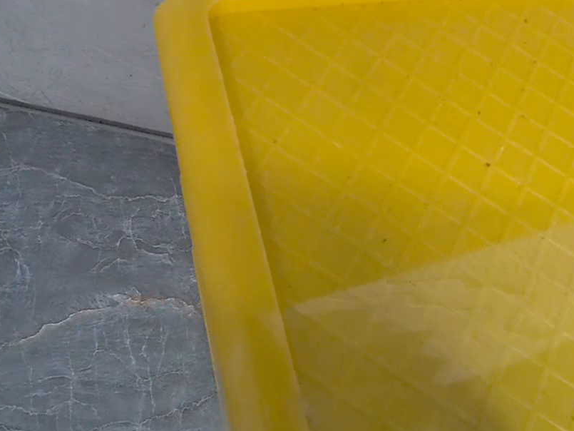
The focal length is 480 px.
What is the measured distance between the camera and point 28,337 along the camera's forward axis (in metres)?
0.298

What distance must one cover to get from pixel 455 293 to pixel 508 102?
5.5 cm

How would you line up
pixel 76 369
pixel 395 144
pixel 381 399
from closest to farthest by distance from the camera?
pixel 381 399, pixel 395 144, pixel 76 369

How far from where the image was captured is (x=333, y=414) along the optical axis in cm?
9.0

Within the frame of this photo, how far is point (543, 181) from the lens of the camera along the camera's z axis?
11.9 centimetres

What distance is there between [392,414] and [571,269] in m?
0.056

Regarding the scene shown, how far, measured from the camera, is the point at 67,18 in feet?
0.995

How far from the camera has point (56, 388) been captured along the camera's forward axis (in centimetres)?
28.8

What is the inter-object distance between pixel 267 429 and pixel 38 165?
0.317 m

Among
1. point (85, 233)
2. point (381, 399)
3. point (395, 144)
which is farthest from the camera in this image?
point (85, 233)

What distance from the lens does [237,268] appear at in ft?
0.321

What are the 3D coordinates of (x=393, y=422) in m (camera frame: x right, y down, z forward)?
(0.021, 0.039, 0.091)

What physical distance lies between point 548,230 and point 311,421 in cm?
7.2

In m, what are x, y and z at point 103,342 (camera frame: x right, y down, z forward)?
(-0.114, 0.075, 0.301)

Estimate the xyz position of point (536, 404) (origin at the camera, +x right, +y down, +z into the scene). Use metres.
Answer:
(0.053, 0.038, 0.095)

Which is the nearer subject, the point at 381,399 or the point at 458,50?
the point at 381,399

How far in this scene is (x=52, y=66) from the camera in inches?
13.30

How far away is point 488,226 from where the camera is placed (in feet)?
0.366

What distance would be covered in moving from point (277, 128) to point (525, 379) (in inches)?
3.03

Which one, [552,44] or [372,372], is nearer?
[372,372]

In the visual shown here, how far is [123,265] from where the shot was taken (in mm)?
324

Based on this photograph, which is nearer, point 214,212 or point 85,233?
point 214,212

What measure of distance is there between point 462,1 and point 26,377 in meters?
0.293
